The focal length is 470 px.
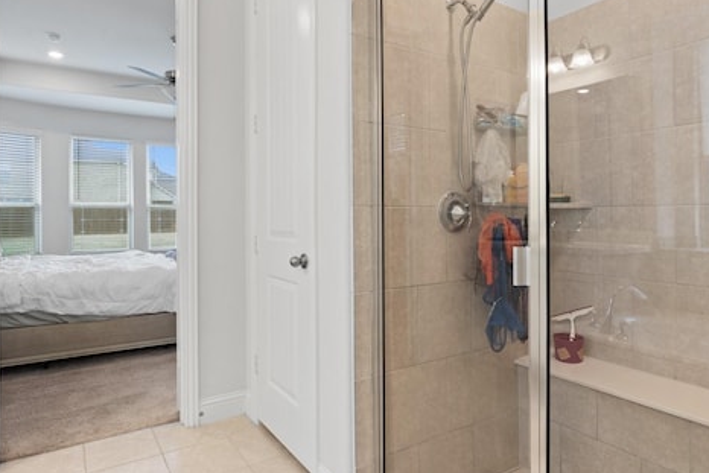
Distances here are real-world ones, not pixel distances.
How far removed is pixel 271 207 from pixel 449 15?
3.81 ft

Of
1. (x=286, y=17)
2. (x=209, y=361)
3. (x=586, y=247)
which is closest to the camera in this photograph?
(x=586, y=247)

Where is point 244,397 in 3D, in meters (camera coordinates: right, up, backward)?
(-0.61, -0.89, -2.56)

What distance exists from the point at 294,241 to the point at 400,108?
2.42ft

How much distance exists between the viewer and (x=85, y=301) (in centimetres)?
346

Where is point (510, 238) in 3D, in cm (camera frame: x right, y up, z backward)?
(45, 0, -136)

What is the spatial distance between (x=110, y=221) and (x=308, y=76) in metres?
5.46

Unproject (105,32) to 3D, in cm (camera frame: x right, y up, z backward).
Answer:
(-227, 186, -413)

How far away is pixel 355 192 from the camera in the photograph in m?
1.65

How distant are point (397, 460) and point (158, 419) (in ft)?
4.82

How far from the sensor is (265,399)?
2.34 metres

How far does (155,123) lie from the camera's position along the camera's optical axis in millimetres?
6576

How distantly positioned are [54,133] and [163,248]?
2060mm

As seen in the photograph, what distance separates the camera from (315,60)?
1829 mm

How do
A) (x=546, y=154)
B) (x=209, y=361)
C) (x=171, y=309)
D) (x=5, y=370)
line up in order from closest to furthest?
1. (x=546, y=154)
2. (x=209, y=361)
3. (x=5, y=370)
4. (x=171, y=309)

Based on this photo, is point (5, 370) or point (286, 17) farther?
point (5, 370)

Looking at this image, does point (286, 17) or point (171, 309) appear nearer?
point (286, 17)

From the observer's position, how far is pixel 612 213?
5.28ft

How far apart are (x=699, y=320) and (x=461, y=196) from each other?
884 millimetres

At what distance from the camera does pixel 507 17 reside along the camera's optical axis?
1370mm

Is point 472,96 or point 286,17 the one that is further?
point 286,17

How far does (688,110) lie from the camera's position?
1547mm

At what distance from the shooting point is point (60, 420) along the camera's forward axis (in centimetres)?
244
